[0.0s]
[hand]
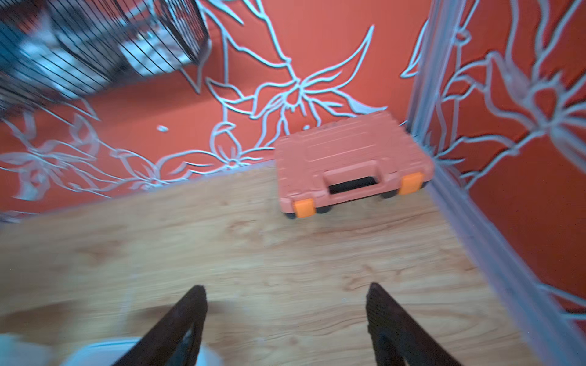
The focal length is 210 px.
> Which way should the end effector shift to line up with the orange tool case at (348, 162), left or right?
Right, no doubt.
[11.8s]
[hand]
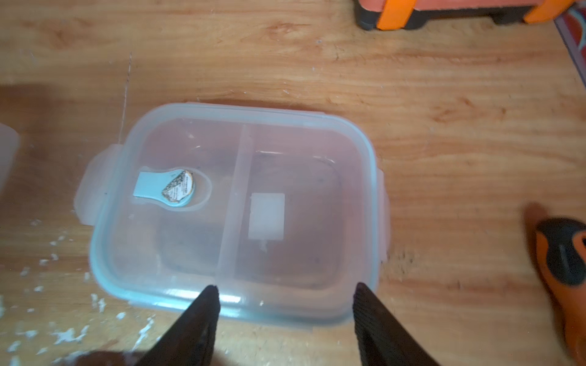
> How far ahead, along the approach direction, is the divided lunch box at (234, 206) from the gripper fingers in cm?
It's 11.8 cm.
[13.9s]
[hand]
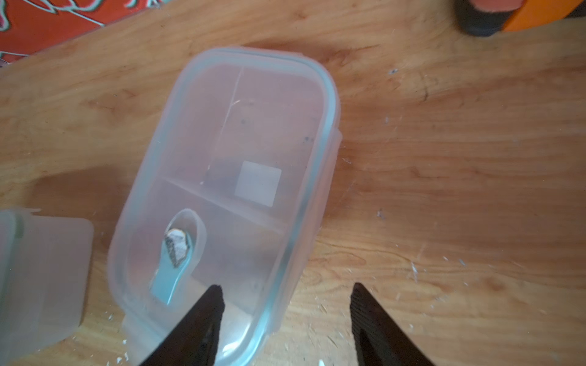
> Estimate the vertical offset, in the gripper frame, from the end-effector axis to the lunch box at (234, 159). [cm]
Roughly 0.7 cm up.
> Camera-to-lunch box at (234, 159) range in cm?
It's about 21.9 cm away.
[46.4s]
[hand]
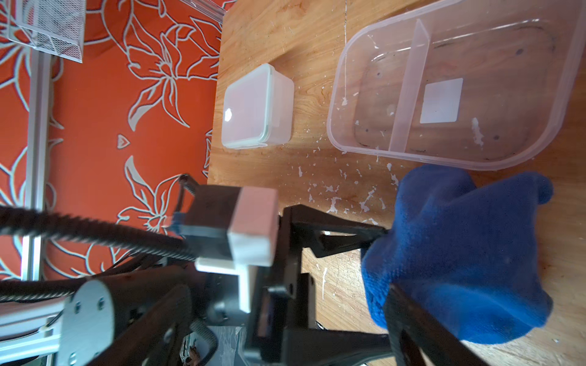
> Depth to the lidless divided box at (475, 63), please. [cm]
It's 21.4 cm away.
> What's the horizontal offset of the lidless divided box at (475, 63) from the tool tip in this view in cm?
That's 19.5 cm to the right.
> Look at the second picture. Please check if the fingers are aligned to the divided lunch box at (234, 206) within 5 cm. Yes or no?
No.
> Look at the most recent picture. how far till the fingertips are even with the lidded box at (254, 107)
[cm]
The lidded box at (254, 107) is 35.2 cm ahead.
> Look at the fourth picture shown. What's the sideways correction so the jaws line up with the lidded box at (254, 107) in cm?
It comes to 6.7 cm to the left.
